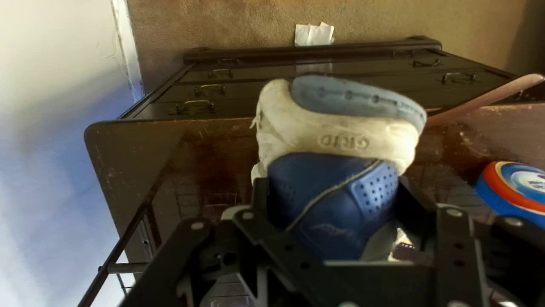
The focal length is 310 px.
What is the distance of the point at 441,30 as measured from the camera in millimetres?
1192

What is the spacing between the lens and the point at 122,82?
1.135 meters

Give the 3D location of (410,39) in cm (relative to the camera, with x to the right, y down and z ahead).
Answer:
(51.1, -43.3, 117.3)

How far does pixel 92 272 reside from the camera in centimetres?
91.9

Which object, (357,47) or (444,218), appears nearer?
(444,218)

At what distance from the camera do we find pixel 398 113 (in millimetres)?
135

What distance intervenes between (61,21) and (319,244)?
0.974 metres

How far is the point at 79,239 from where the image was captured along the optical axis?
86.5 cm

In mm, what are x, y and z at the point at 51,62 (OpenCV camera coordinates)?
(-554, -232, 777)

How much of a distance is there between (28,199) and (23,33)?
1.206 feet

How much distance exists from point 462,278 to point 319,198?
2.44 inches

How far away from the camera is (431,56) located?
0.980 meters

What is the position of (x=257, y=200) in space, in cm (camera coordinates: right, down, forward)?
(-0.7, 2.0, 13.6)

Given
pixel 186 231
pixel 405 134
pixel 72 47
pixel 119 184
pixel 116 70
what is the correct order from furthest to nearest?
pixel 116 70, pixel 72 47, pixel 119 184, pixel 405 134, pixel 186 231

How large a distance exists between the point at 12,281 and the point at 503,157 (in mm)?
978

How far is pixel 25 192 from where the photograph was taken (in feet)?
2.255

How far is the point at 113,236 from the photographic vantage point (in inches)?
40.62

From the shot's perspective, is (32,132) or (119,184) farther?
(32,132)

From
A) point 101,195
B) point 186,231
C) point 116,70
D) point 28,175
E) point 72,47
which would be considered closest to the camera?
point 186,231

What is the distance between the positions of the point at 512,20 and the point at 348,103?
1.450m

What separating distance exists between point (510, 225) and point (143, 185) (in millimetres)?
554

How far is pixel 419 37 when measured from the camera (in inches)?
46.78

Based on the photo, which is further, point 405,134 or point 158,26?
point 158,26
